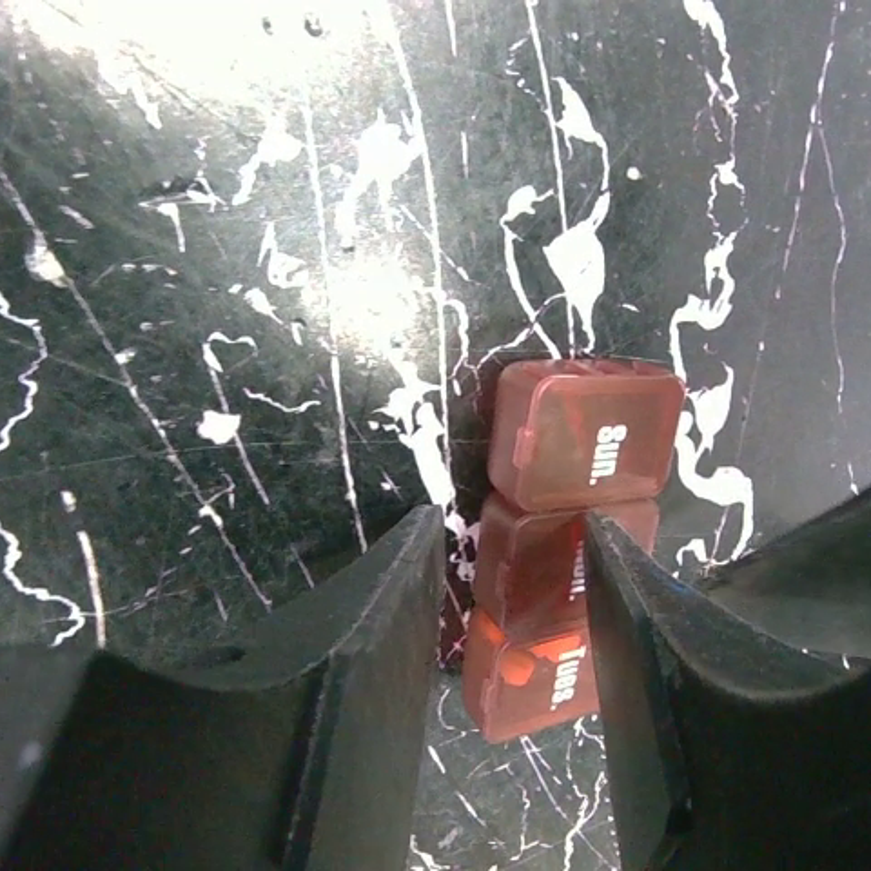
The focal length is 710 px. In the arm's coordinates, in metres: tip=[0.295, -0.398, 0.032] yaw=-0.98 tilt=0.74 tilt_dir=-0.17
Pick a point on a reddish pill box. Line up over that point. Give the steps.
Reddish pill box: at (583, 427)
Spot straight below the gripper: (511, 528)
Error right in the image ≈ 0.011 m
Error up in the image ≈ 0.024 m
Image right, in the arm's axes = (cos(yaw), sin(yaw)) = (cos(-0.98), sin(-0.98)) = (0.557, -0.830)
Image up, in the arm's axes = (-sin(yaw), cos(yaw)) = (0.830, 0.557)
Move = error right × image right + error up × image up = 0.011 × (0.557, -0.830) + 0.024 × (0.830, 0.557) = (0.026, 0.004) m
Goal = tip + move = (0.295, -0.398) + (0.026, 0.004) = (0.321, -0.394) m
Length of the move = √(0.026² + 0.004²) = 0.026 m
Lined up before the move (within 0.02 m)? 0.026 ≥ 0.02, so no
